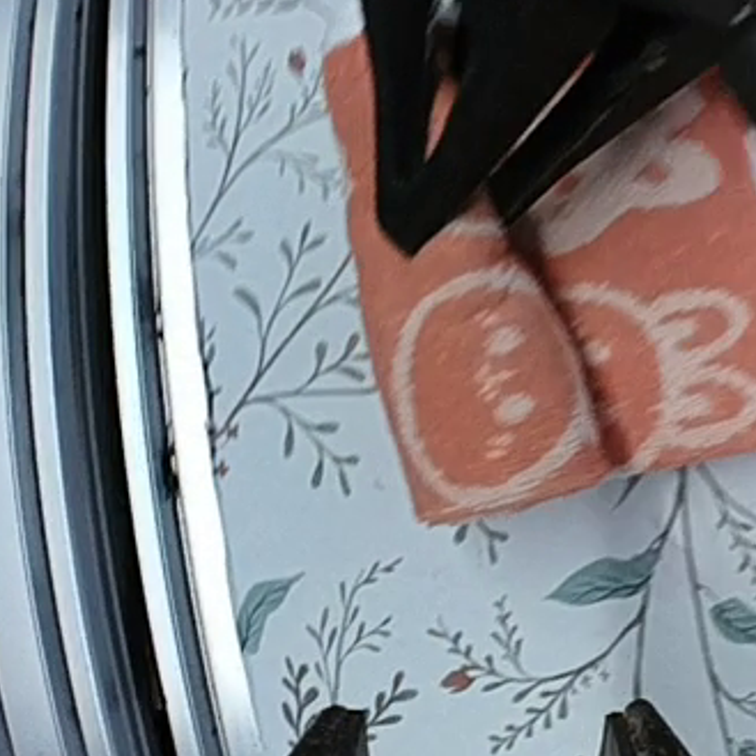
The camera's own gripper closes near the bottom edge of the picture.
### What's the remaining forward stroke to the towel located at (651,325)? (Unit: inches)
4.2 in.

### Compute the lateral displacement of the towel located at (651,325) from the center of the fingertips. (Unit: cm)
Right 4.1 cm.

